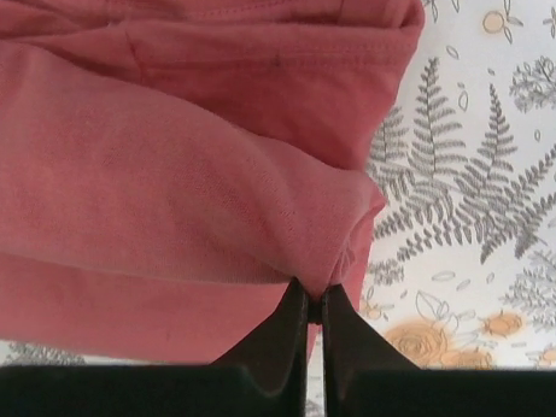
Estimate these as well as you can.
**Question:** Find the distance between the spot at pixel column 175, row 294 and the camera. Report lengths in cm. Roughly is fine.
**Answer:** It's 22 centimetres away.

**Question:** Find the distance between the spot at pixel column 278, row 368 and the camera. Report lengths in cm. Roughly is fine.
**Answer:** It's 8 centimetres away.

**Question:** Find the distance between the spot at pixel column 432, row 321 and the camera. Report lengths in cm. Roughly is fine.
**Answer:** It's 27 centimetres away.

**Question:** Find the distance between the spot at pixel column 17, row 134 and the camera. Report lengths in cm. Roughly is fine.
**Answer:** It's 16 centimetres away.

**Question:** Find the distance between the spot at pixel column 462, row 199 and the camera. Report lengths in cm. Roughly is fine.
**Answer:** It's 23 centimetres away.

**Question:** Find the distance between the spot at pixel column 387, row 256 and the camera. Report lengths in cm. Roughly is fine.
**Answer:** It's 25 centimetres away.

